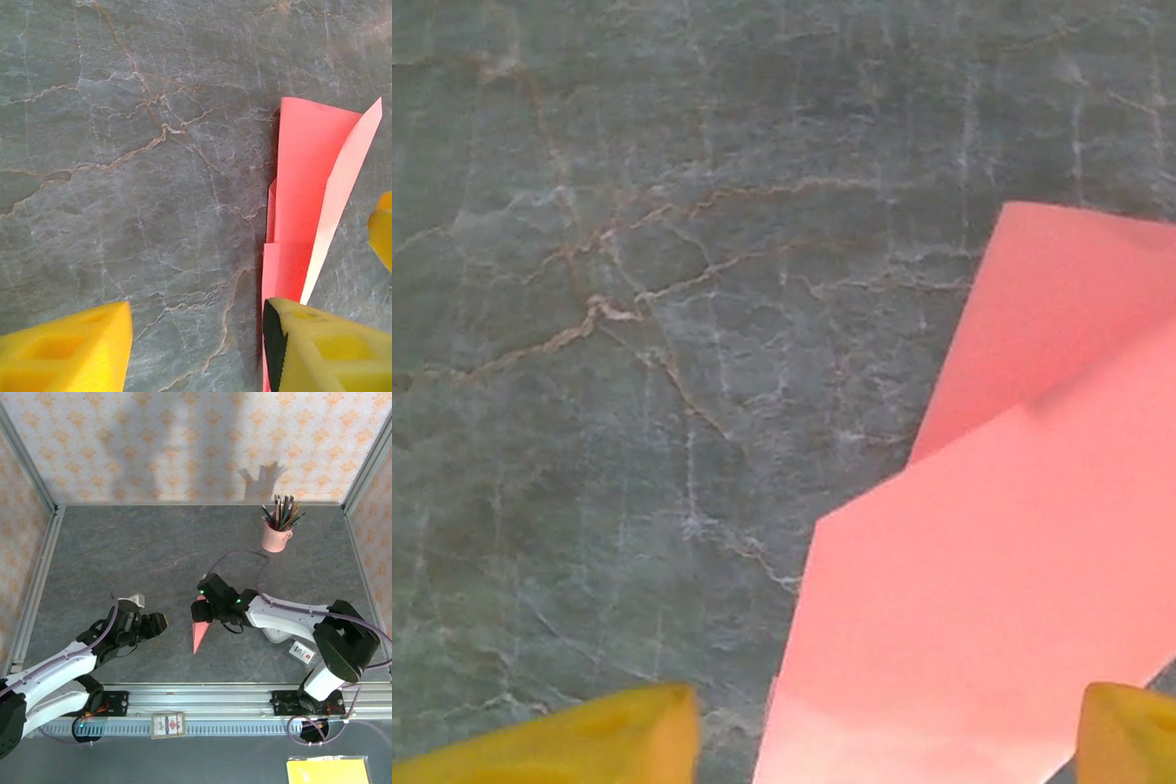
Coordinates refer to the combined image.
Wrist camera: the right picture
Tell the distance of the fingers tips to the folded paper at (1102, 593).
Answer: 5.2 cm
